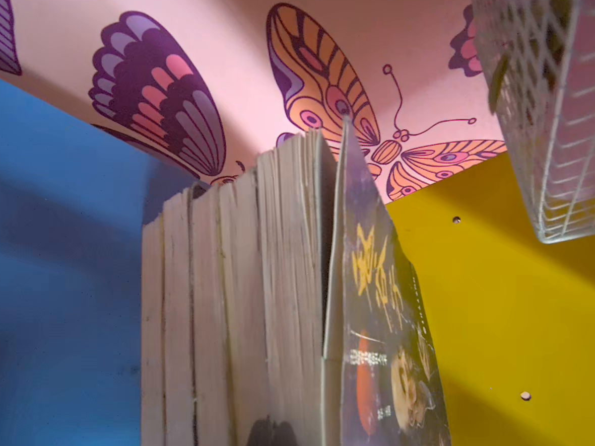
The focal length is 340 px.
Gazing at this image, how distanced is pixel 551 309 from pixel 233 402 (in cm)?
23.2

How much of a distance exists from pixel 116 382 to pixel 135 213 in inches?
2.89

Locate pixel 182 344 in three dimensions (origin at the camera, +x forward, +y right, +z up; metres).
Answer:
(0.124, -0.044, -0.043)

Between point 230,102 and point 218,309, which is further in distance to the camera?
point 230,102

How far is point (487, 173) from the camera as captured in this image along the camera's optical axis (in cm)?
27.2

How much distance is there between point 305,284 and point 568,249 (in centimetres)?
22.7

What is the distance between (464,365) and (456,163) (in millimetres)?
279

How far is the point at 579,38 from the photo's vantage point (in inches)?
3.68

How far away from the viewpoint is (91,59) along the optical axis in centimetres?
24.5

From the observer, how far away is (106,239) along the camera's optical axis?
0.467ft

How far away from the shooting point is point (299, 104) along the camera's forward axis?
32.3cm

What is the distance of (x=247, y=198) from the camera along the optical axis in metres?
0.124

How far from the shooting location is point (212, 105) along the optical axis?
0.987ft

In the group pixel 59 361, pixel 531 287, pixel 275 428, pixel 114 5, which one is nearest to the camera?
pixel 275 428

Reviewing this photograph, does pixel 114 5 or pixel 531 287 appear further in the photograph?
pixel 531 287

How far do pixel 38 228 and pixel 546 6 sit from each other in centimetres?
17.3

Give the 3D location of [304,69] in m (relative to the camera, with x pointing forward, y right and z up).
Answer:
(0.294, 0.004, 0.119)

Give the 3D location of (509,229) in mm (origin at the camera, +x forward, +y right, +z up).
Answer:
(260, 152, -5)

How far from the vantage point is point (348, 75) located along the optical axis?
309 mm

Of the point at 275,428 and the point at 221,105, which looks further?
the point at 221,105

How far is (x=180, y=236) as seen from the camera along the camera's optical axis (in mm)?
142

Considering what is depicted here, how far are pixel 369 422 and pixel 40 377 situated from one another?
0.350 ft

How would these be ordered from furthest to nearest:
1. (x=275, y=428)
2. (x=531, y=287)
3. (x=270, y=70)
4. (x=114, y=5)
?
(x=270, y=70) → (x=531, y=287) → (x=114, y=5) → (x=275, y=428)
